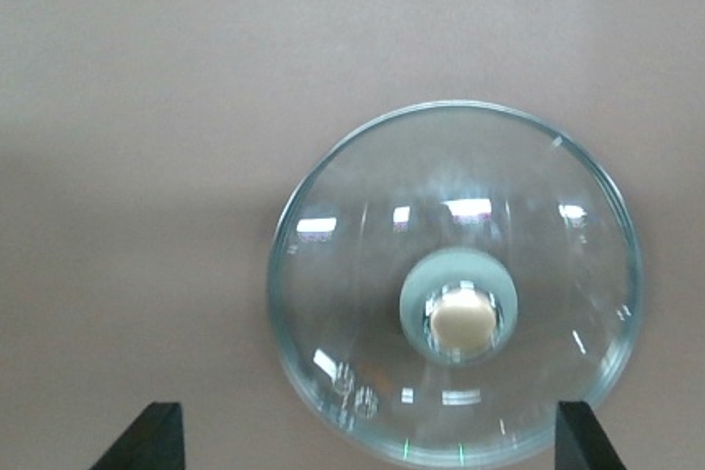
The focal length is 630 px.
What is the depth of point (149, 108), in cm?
38.8
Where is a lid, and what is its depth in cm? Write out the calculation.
Position in the image: (358, 268)
Edge pixels: (323, 417), (588, 153)
Span in the image = sqrt((588 - 323)^2 + (417 - 153)^2) = 374 px
Real span ≈ 24.3 cm
Depth = focal length * real span / span in the image = 630 * 24.3 / 374 = 40.9 cm
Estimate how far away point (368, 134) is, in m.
0.39
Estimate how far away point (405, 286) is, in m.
0.39
